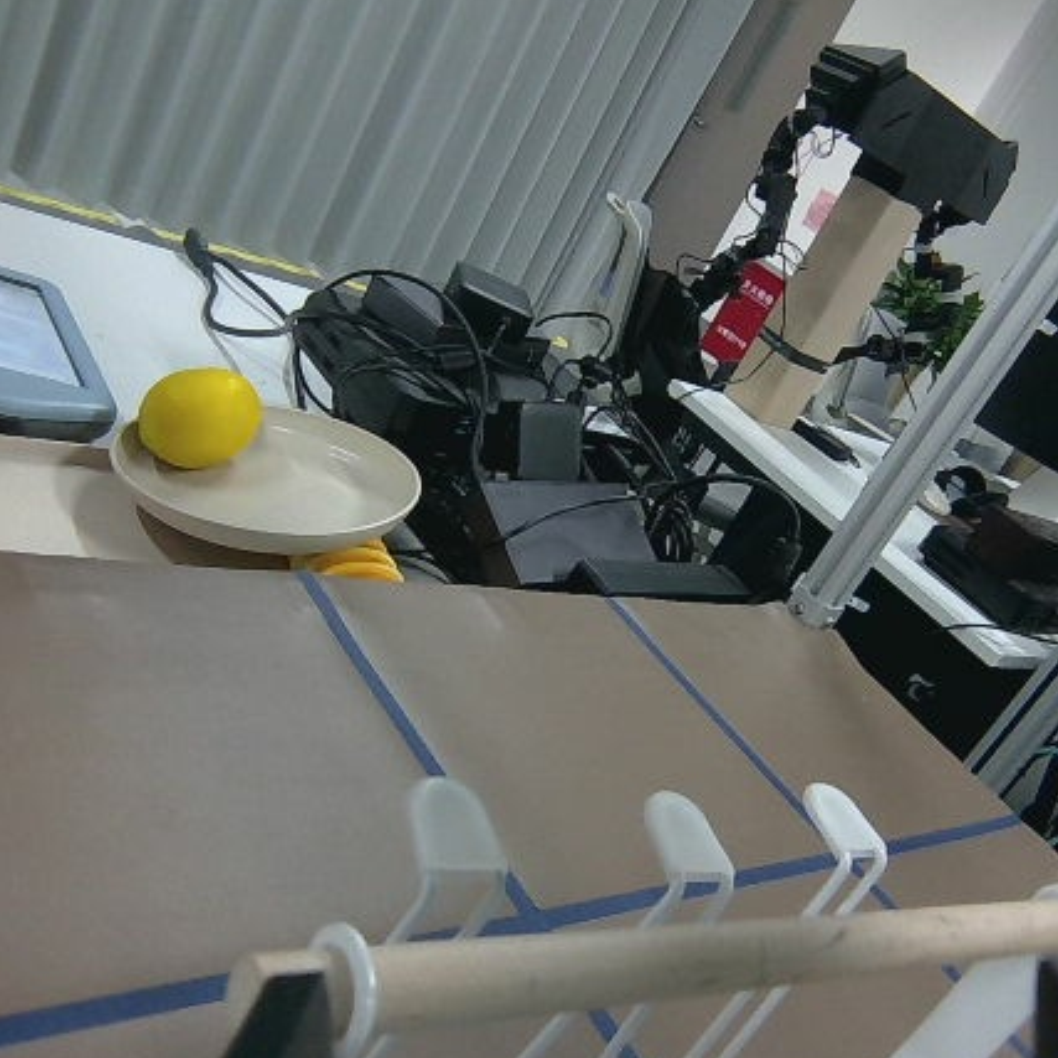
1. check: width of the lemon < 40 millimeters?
No
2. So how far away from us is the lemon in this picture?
Approximately 750 millimeters
